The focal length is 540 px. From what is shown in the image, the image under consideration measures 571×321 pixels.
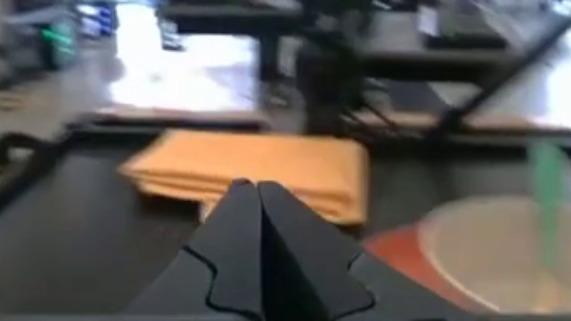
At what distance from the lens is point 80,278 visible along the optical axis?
0.44 metres

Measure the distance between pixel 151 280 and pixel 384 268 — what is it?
15.84 inches

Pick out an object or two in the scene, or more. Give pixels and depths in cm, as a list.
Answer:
- yellow cloth (256, 164): 61.5 cm

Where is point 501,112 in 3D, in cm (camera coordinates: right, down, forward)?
(31.3, -7.2, 84.0)

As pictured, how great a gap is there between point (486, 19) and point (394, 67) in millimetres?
351

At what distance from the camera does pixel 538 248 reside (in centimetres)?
43.9

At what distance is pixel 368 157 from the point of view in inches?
28.04

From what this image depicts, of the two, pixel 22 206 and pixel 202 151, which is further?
pixel 202 151

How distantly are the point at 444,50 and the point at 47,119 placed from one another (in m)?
3.04

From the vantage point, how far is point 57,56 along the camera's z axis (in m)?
4.57

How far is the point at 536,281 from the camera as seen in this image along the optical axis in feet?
1.43

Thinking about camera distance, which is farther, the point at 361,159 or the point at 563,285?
the point at 361,159

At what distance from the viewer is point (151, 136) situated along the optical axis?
747mm

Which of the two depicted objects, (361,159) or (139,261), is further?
(361,159)

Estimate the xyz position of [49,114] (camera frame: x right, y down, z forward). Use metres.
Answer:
(-1.615, -0.309, 3.505)

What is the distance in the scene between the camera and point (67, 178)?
62.5 centimetres

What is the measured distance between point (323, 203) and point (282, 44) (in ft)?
1.87

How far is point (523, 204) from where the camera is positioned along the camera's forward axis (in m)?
0.44
